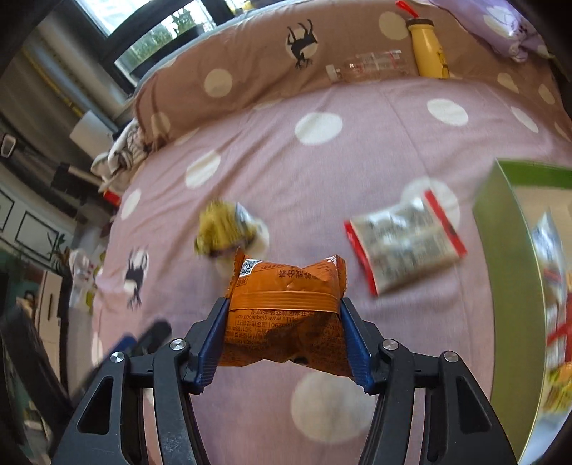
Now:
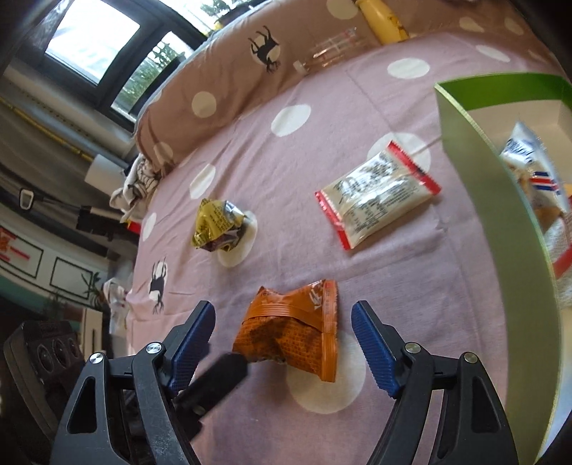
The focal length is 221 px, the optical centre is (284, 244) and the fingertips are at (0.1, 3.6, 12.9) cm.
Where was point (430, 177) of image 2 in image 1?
[459, 238]
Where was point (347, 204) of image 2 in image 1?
[380, 247]
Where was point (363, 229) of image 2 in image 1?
[392, 277]
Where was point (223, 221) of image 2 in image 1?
[234, 230]
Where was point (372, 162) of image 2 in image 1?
[409, 207]
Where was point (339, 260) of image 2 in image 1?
[361, 300]
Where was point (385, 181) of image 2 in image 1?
[420, 233]
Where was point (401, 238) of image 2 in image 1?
[424, 291]
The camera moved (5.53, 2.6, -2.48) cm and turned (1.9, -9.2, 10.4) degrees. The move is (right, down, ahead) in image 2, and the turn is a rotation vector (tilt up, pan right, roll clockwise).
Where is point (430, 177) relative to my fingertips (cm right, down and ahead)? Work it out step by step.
In image 1: (459, 238)
Lens distortion: too large to triangulate
Depth ≈ 15.5 cm
Right of the camera ≈ 12.7 cm
Down from the camera ≈ -5.8 cm
From the fingertips = (right, down, depth) − fingertips = (12.7, -5.8, 15.5) − (0.1, 3.6, 12.9) = (12.6, -9.4, 2.6) cm
Between the fingers? no
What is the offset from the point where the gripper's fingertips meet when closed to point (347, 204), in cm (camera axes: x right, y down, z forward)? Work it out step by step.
In image 1: (380, 247)
Lens distortion: small
With the camera's turn undone = (380, 247) rotated by (-1.9, 9.2, -10.4) degrees = (425, 233)
Parallax in x = 425 − 347 = 78 px
Pixels from centre = 425 − 284 = 141 px
Depth = (focal length × move right − pixels from centre × move ahead) / parallax = (221 × 5.53 − 141 × (-2.48)) / 78 = (1222.13 − (-349.68)) / 78 = 1571.81 / 78 = 20.2 cm
Right of the camera ≈ 6.0 cm
Down from the camera ≈ -3.8 cm
From the fingertips = (right, down, depth) − fingertips = (6.0, -3.8, 20.2) − (0.1, 3.6, 12.9) = (5.9, -7.4, 7.3) cm
Between the fingers? no
